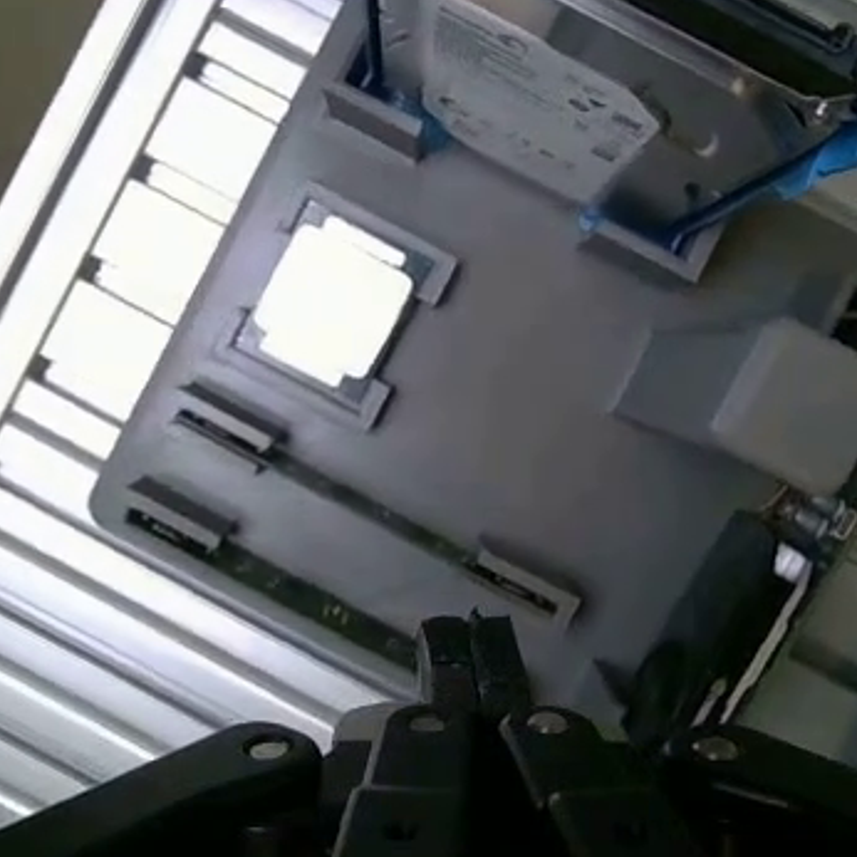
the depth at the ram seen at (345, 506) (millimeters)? 318 millimeters.
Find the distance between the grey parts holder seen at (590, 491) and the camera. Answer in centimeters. 33 centimeters.
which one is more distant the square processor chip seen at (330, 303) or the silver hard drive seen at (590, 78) The square processor chip.
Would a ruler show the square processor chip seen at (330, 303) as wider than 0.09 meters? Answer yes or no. No.
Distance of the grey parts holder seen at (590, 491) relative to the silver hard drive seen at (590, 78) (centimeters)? 16 centimeters.
